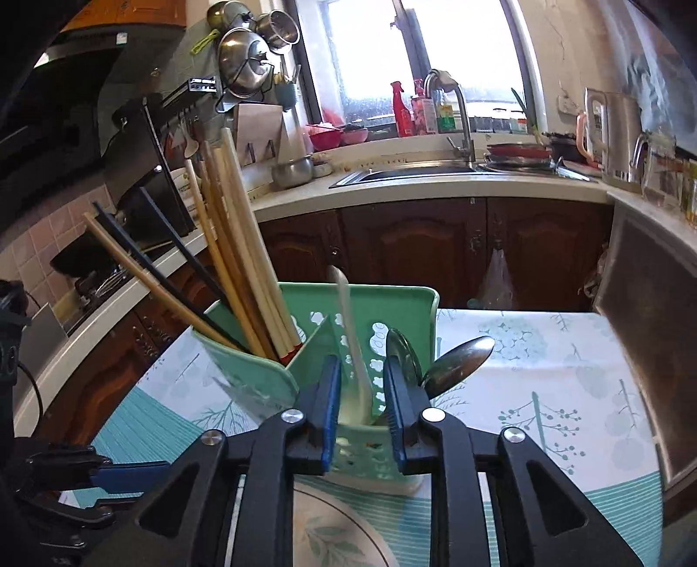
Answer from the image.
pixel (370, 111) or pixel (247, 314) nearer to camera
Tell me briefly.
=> pixel (247, 314)
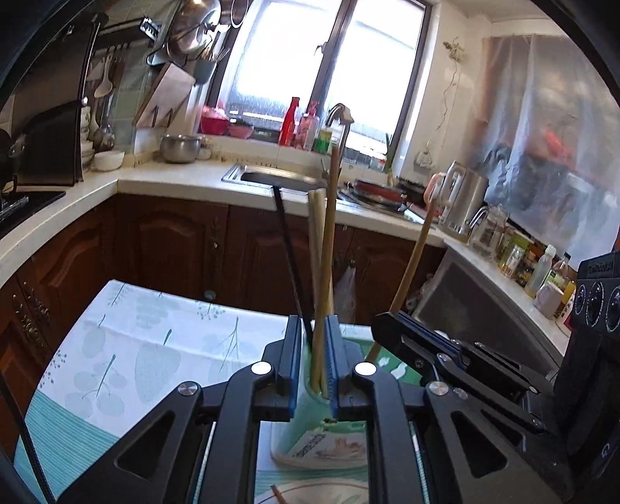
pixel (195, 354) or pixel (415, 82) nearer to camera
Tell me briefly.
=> pixel (195, 354)
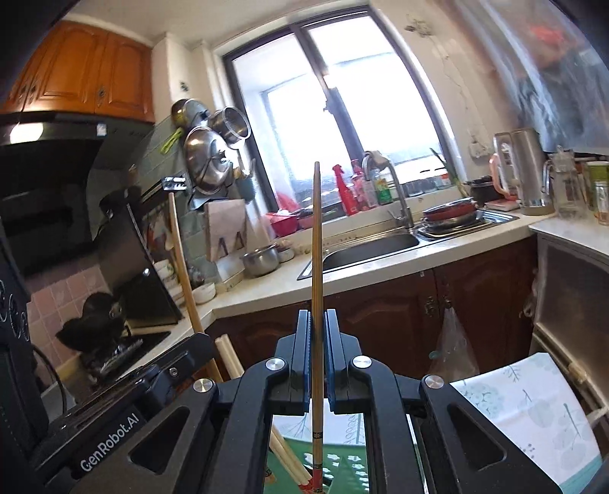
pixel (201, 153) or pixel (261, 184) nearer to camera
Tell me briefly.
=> pixel (201, 153)
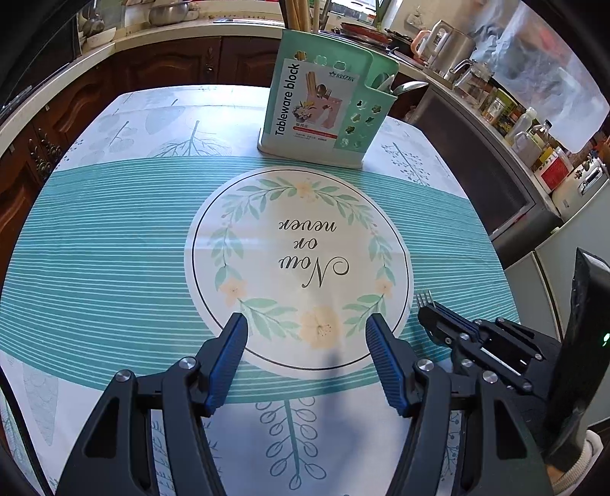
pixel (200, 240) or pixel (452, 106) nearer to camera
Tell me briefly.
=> pixel (200, 240)
